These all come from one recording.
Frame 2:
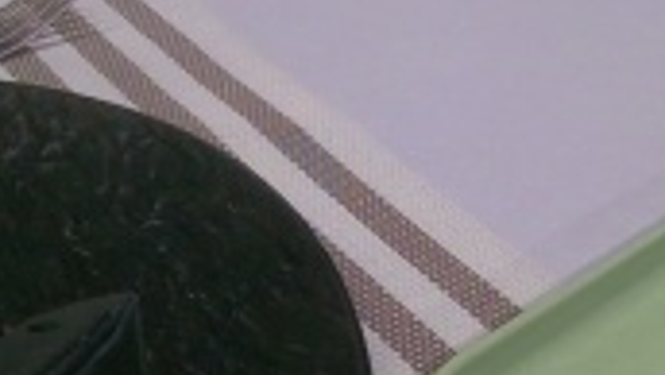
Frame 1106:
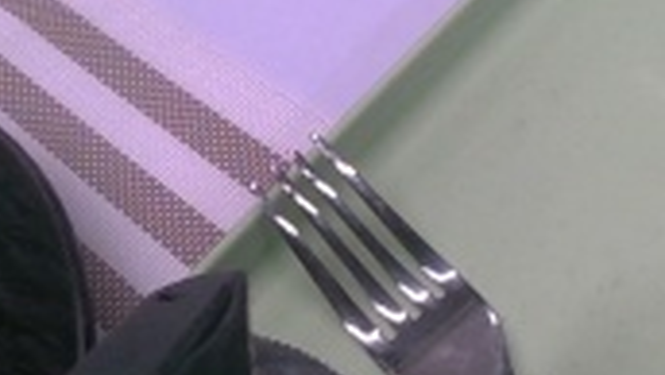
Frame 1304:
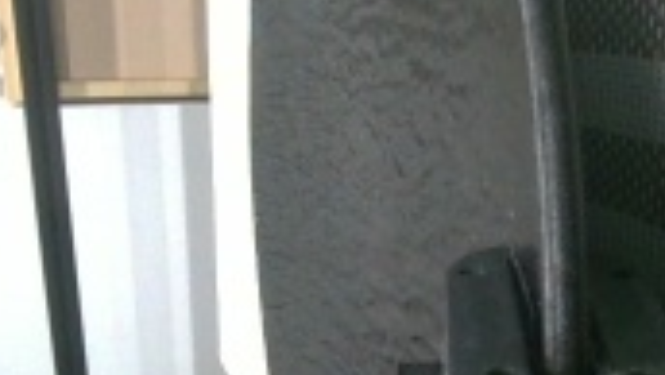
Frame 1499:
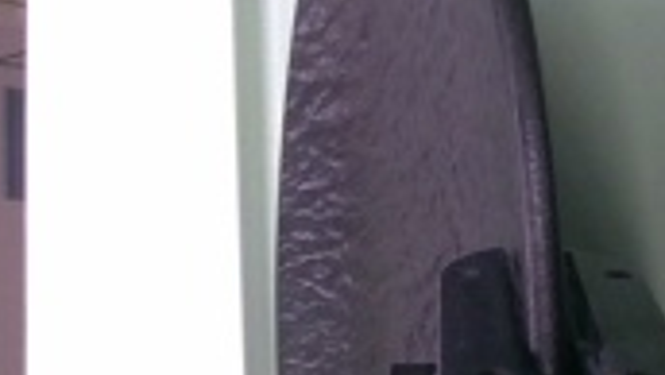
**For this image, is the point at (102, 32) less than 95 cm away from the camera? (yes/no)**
Yes

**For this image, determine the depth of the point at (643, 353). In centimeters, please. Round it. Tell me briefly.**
It's about 8 cm away.

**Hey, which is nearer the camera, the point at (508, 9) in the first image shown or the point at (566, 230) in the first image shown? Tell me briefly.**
It's the point at (566, 230) in the first image shown.

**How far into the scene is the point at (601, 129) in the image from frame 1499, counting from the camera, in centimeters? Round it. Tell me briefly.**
It's roughly 18 cm from the lens.

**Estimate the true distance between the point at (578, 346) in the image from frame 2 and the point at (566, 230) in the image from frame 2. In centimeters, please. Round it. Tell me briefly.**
Just about 5 cm.

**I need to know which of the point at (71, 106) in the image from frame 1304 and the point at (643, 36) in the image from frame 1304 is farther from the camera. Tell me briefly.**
The point at (71, 106) in the image from frame 1304.

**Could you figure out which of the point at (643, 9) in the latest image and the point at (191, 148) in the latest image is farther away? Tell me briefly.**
That would be the point at (191, 148) in the latest image.

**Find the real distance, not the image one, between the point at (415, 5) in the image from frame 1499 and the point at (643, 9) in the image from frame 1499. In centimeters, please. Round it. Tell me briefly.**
About 5 cm, straight-line.

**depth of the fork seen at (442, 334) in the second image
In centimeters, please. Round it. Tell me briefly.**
About 17 cm.

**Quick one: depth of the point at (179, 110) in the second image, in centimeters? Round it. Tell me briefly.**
22 cm, roughly.

